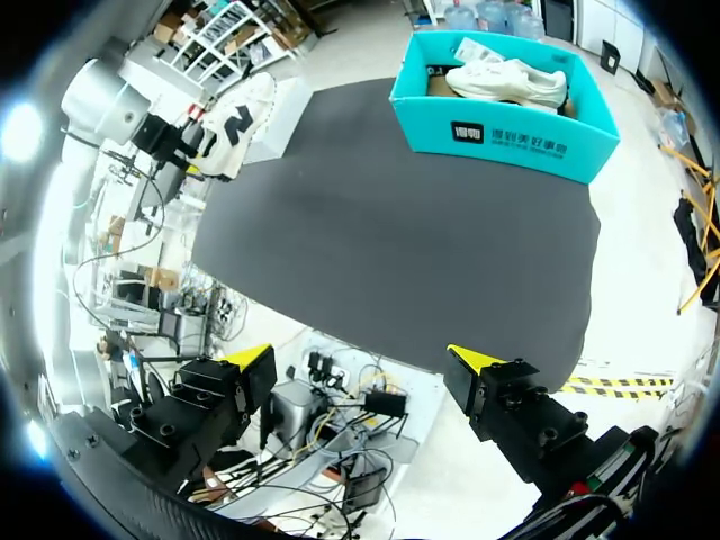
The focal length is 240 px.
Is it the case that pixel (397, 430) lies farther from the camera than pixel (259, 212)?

yes

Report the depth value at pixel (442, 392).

roughly 92.3 cm

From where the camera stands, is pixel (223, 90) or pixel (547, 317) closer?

pixel (547, 317)

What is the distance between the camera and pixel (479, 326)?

roughly 35.6 cm

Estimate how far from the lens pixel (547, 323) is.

roughly 30.5 cm

